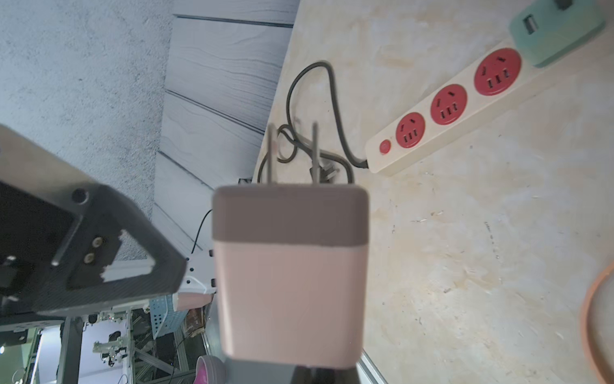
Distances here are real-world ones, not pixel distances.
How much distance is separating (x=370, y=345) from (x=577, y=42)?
35.7 centimetres

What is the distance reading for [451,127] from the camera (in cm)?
28.6

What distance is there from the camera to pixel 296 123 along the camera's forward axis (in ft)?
1.858

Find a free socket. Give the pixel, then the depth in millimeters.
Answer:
(497, 72), 254 millimeters

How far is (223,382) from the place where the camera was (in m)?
0.708

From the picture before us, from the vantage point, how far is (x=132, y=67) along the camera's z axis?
0.599 metres

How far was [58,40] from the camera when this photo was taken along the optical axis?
530 mm

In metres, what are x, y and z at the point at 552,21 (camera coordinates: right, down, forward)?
(0.163, -0.105, 0.191)

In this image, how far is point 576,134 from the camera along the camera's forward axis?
0.227 metres

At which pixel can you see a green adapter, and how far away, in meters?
(556, 25), 0.192 meters

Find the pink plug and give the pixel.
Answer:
(289, 274)

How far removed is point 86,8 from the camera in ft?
1.721

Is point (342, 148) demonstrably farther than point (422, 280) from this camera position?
Yes

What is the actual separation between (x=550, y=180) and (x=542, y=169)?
1.1cm

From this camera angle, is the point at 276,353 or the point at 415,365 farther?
the point at 415,365

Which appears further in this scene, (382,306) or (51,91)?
(51,91)

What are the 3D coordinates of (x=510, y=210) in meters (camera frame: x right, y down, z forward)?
(0.191, 0.017, 0.257)

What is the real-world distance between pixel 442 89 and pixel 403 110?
7.2cm

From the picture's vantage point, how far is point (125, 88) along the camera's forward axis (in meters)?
0.613

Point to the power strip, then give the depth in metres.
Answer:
(452, 109), 0.283 metres

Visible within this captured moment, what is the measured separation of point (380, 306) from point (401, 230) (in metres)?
0.102
